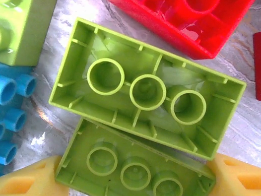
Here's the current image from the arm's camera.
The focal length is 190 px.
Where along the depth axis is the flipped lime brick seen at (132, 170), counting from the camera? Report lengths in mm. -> About 85 millimeters.
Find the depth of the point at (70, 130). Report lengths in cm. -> I'd estimate 9.3 centimeters.
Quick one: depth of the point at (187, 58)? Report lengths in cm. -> Roughly 8.9 centimeters from the viewpoint.
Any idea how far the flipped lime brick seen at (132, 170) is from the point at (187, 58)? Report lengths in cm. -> 5.6 centimeters or so.
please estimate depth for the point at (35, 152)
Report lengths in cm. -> Roughly 9.5 centimeters.
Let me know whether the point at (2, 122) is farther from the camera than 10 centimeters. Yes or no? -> No.
